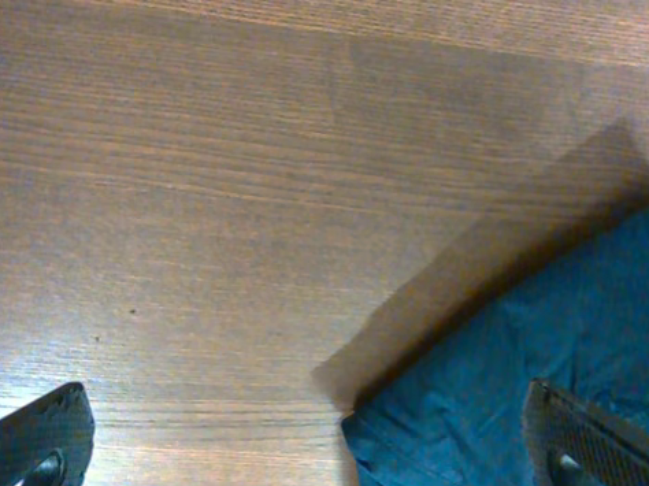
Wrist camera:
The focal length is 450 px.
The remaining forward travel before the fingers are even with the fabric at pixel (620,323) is 140 millimeters.
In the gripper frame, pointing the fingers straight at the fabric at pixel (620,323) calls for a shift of 180 millimeters right and 80 millimeters down.
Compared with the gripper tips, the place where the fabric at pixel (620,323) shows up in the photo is higher.
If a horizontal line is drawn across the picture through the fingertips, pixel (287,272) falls above it.
